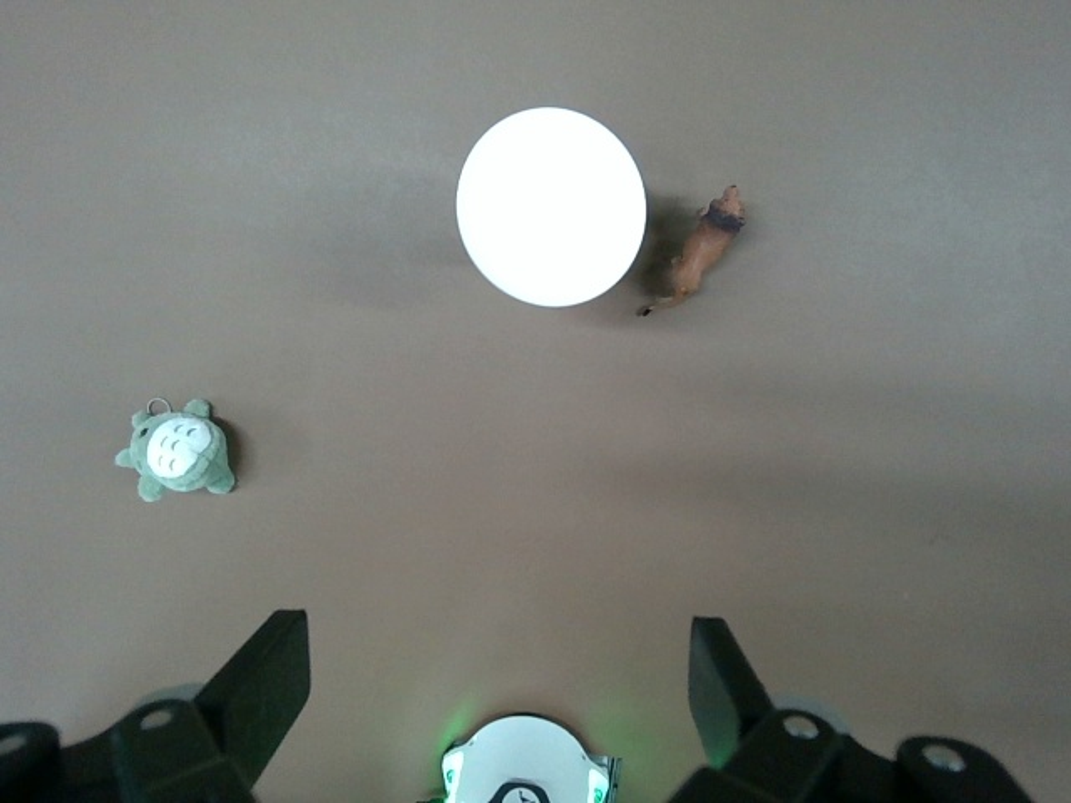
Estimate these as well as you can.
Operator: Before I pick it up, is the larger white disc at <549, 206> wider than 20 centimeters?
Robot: Nope.
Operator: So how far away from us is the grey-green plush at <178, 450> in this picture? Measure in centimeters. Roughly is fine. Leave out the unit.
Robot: 61
